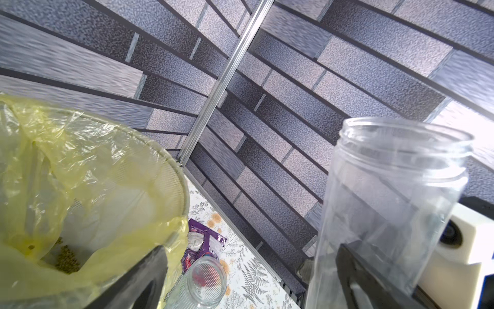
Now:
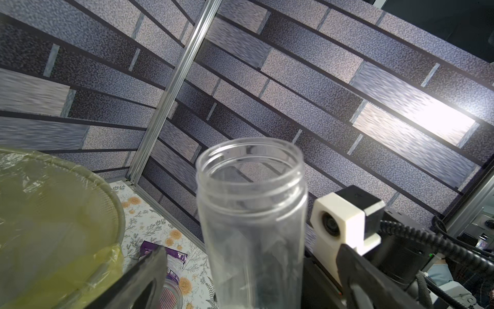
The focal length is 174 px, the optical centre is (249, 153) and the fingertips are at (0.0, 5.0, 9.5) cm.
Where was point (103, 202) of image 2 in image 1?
[170, 176]
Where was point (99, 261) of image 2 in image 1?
[171, 229]
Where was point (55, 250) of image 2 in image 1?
[130, 213]
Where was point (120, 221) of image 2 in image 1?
[185, 195]
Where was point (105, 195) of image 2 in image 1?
[172, 170]
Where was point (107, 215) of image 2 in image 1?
[173, 188]
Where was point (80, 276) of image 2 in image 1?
[158, 239]
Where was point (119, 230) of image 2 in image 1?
[185, 203]
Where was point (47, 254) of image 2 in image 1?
[123, 215]
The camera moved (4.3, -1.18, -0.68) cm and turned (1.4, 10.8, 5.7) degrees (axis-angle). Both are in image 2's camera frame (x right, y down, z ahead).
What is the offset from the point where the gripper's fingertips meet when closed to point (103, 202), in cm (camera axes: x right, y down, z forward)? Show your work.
Match in image 1: (170, 176)
Lens distortion: small
With the camera's turn undone = (170, 176) rotated by (-1.4, -10.8, -5.7) degrees = (129, 194)
Shift in x = 129 - 103 = 26 px
Pixels from centre = 129 - 249 = -120 px
Depth = (focal length * move right - pixels from centre * move ahead) / shift = (174 * 4.3 - (-120) * (-0.68)) / 26 = (748.2 - 81.6) / 26 = 666.6 / 26 = 25.6 cm
Right of the camera ~ -21.6 cm
Down from the camera ~ 6.7 cm
Offset = (right, down, depth) - fingertips = (-21.6, 6.7, 25.6) - (0.0, 5.0, 9.5) = (-21.6, 1.7, 16.1) cm
Would closing now pinch that exact spot? no
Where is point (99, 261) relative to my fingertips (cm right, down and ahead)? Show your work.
Match in image 1: (171, 229)
Lens distortion: small
With the camera's turn undone = (171, 229) rotated by (-1.4, -10.8, -5.7) degrees = (136, 253)
Shift in x = 136 - 99 = 37 px
Pixels from centre = 136 - 249 = -113 px
Depth = (focal length * move right - pixels from centre * move ahead) / shift = (174 * 4.3 - (-113) * (-0.68)) / 37 = (748.2 - 76.84) / 37 = 671.36 / 37 = 18.1 cm
Right of the camera ~ -15.7 cm
Down from the camera ~ 10.5 cm
Offset = (right, down, depth) - fingertips = (-15.7, 10.5, 18.1) - (0.0, 5.0, 9.5) = (-15.7, 5.5, 8.6) cm
Would closing now pinch that exact spot? no
